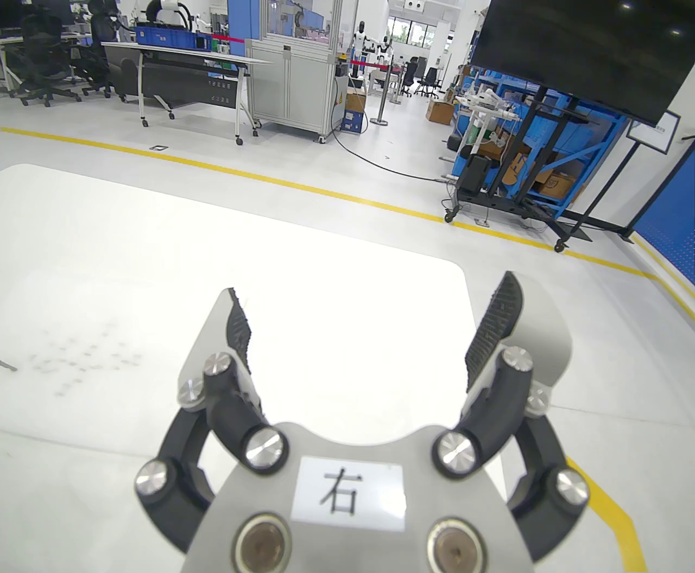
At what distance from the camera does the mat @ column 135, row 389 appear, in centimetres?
Estimated at 25.0 cm.

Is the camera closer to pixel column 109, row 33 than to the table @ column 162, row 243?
No.

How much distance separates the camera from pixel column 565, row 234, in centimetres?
About 194.9 cm from the camera.

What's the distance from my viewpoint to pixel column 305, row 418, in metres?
The camera is 0.264 m from pixel column 305, row 418.

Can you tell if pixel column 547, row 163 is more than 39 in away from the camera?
Yes.

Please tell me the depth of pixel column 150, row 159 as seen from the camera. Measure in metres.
The camera is 2.007 m from pixel column 150, row 159.

